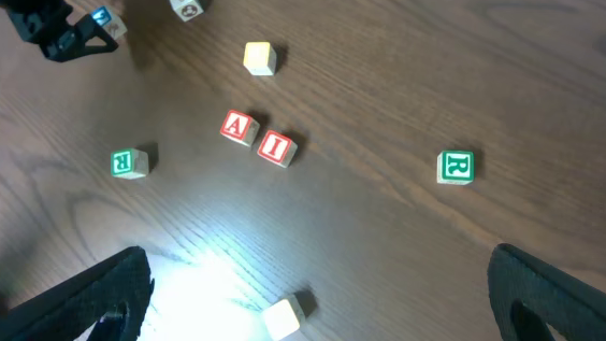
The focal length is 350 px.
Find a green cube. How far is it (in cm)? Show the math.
Location: (129, 162)
Edges: (130, 148), (130, 179)
Size in the image = 179 - 148 = 31 px
True size ≈ 3.7 cm
Distance from the camera = focal length · true size / size in the image = 350 · 3.7 / 31 = 41.8 cm
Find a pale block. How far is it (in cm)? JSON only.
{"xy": [184, 1], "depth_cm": 45.1}
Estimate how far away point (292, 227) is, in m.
0.391
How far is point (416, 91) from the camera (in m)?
0.399
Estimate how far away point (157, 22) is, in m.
0.490
